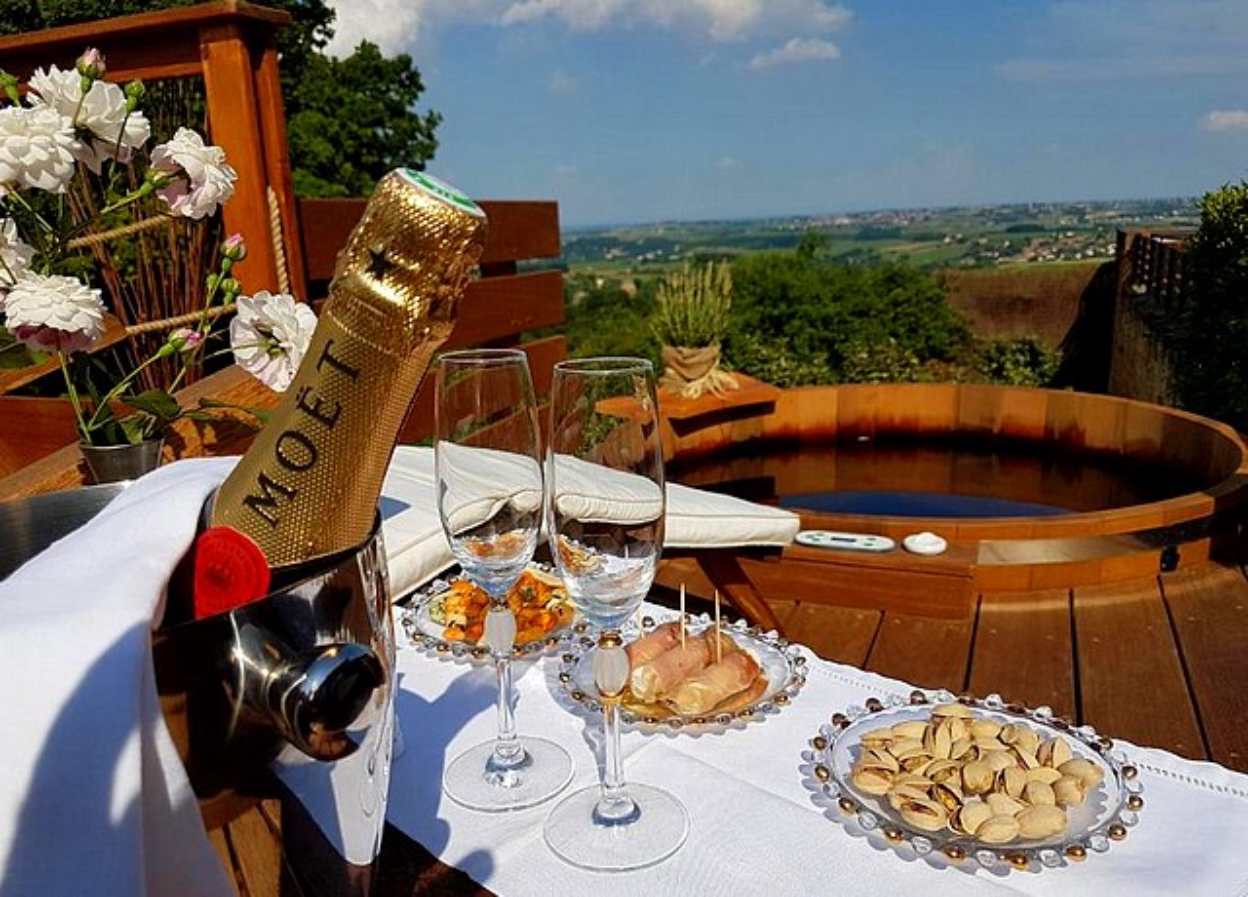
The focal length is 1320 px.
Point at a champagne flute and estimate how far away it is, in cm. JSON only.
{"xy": [607, 589], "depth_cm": 66.1}
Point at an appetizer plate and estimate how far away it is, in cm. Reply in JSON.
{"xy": [948, 843], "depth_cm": 61.7}
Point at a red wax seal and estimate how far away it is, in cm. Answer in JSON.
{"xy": [227, 572], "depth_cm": 50.2}
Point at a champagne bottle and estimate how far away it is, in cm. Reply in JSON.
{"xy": [355, 373], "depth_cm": 48.9}
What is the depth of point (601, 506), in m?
0.657
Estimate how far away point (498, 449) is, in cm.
69.9
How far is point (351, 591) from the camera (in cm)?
47.0
